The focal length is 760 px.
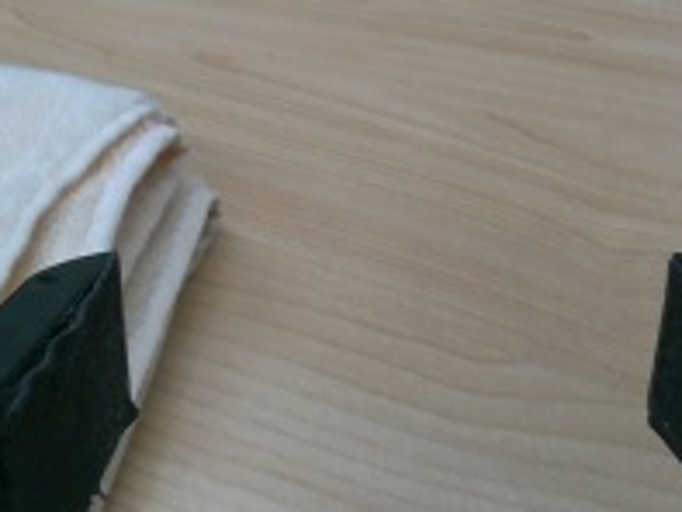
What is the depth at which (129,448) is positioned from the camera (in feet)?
0.611

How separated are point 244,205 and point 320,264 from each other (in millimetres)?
35

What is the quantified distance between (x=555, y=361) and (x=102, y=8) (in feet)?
0.784

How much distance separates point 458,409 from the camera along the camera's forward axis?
190 millimetres

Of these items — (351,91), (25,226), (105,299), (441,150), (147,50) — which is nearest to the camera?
(105,299)

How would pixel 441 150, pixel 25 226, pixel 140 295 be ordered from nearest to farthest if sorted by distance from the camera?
pixel 25 226 < pixel 140 295 < pixel 441 150

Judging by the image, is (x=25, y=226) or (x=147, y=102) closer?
(x=25, y=226)

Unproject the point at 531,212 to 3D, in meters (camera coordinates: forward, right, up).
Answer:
(0.232, 0.058, 0.013)

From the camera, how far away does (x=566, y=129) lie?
25.6cm

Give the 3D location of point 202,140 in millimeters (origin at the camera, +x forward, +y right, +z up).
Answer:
(260, -48, 40)

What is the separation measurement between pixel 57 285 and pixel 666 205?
19.7 cm

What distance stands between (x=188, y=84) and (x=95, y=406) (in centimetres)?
21.4

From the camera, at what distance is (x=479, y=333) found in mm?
205

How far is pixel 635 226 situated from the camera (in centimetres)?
22.7

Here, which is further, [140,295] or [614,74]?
[614,74]

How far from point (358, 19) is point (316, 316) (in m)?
0.147

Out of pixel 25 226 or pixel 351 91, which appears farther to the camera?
pixel 351 91

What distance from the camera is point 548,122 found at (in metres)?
0.258

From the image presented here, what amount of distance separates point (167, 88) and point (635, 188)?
6.60 inches

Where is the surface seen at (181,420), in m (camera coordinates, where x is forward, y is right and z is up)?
(0.191, -0.041, -0.042)

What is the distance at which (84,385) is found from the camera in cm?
8.2

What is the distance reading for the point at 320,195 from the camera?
24.0cm

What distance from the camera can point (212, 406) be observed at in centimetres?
19.3
